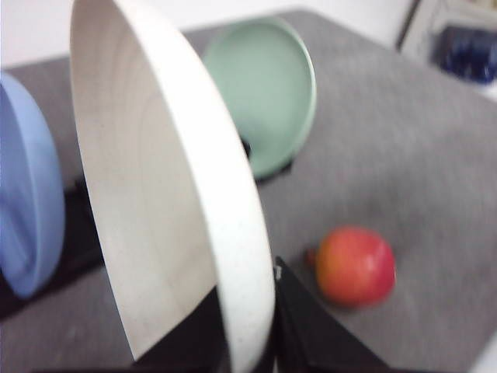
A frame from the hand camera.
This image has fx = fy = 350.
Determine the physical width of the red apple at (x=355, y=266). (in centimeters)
7.5 cm
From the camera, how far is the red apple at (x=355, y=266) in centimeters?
33.2 cm
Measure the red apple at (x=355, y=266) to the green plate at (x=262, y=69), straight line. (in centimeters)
27.7 cm
